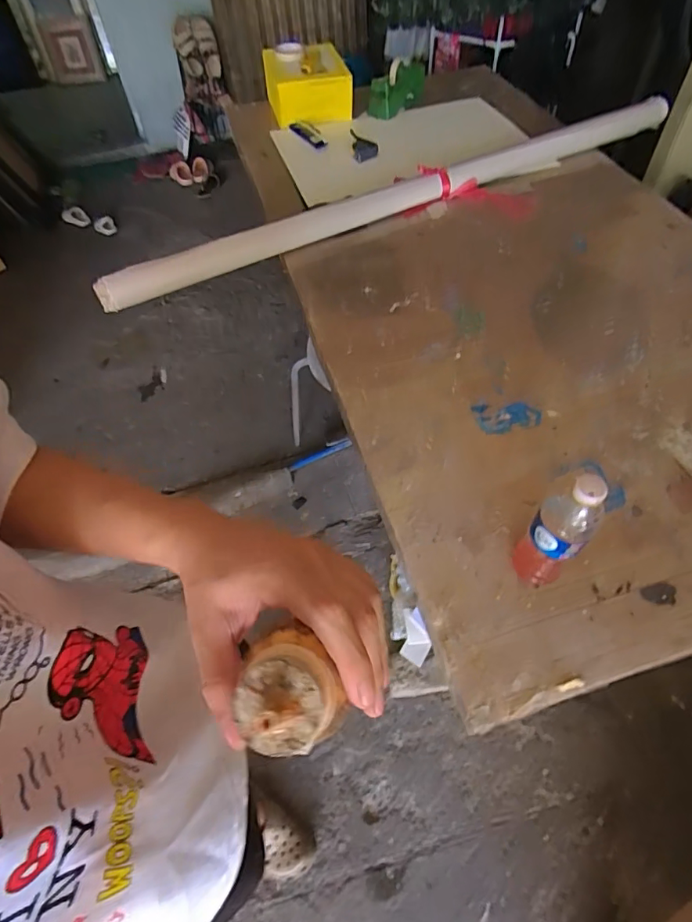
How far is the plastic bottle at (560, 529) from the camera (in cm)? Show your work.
Opposite edges: (596, 473), (527, 582)
Physical size ≈ 15.1 cm
Apparent size = √((596 - 527)² + (582 - 473)²) = 129 px
Focal length ≈ 490 px
Distance = focal length × physical size / apparent size = 490 × 15.1 / 129 = 57.4 cm
